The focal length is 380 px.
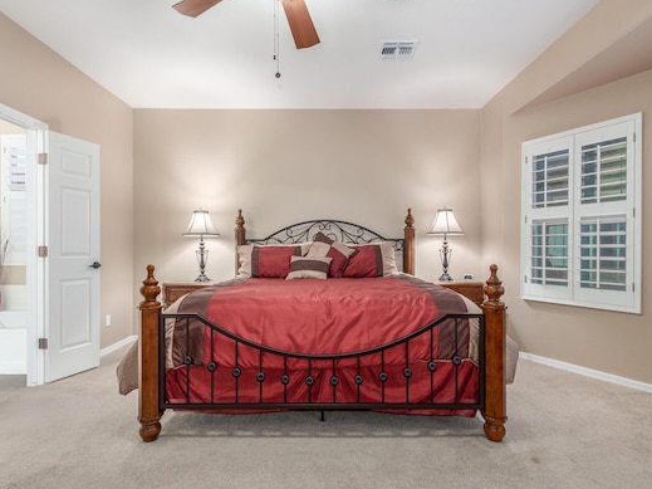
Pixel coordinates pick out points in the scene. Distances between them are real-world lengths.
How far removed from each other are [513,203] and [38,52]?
4.45 meters

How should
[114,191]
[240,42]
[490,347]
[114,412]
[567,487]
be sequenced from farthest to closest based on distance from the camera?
[114,191], [240,42], [114,412], [490,347], [567,487]

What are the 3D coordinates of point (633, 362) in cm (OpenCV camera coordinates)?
(242, 93, 299)

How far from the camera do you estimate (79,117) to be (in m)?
3.56

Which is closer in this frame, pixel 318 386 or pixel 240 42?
pixel 318 386

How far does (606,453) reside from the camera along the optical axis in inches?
78.5

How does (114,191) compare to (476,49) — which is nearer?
(476,49)

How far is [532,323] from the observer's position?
3.70 meters

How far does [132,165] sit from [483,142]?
410 cm

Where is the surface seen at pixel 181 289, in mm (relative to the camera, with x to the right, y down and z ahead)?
(-1496, 470, 3917)

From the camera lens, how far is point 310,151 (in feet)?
14.7

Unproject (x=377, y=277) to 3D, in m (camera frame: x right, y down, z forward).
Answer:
(0.49, 0.31, 3.61)

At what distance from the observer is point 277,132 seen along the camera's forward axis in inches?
176

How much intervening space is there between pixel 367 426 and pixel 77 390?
2251 millimetres

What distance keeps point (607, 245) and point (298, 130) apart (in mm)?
3252

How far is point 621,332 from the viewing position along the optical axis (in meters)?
3.07

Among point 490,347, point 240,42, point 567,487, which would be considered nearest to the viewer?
point 567,487

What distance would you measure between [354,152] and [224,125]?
1560 millimetres

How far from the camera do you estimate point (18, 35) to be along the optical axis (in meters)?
2.85

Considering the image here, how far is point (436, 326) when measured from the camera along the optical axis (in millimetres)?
2182

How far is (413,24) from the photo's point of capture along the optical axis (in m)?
2.82

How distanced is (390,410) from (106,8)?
10.5ft

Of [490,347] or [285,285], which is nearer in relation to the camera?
[490,347]
